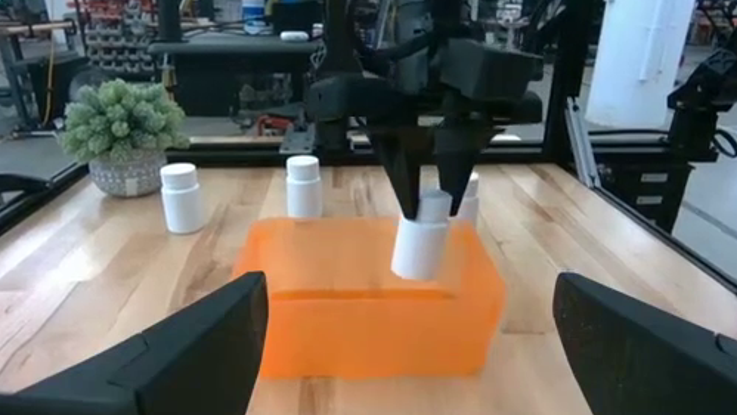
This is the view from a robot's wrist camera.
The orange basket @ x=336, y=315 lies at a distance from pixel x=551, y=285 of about 24.2 centimeters.
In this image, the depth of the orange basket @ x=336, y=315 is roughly 32.2 centimeters.
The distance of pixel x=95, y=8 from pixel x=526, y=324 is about 367.6 centimeters.
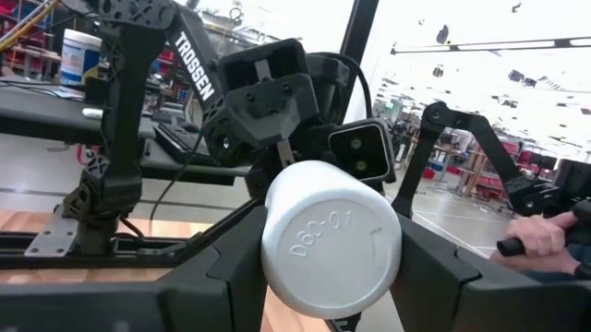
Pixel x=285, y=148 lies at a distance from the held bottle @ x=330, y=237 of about 14.0 centimeters.
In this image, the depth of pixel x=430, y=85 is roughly 452.0 centimeters.
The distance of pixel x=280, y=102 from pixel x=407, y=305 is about 14.4 centimeters.
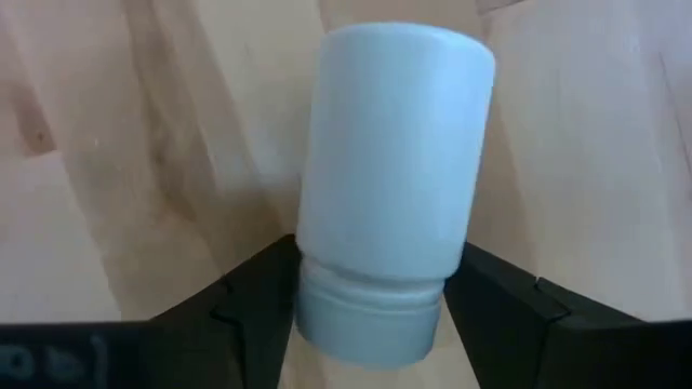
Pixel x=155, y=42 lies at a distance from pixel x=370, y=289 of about 7.9 centimeters.
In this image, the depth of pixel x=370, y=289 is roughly 7.6 centimeters.
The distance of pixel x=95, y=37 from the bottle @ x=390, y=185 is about 8.1 centimeters.
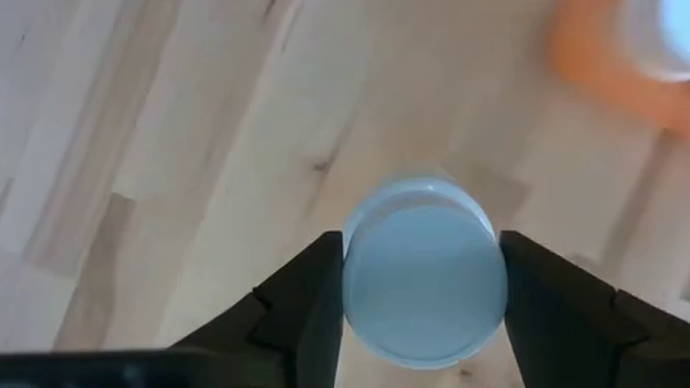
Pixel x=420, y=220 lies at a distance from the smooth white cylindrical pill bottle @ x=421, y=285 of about 1.4 centimeters.
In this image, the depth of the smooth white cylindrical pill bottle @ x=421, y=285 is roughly 9.6 centimeters.
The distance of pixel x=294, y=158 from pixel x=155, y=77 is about 7.3 centimeters.
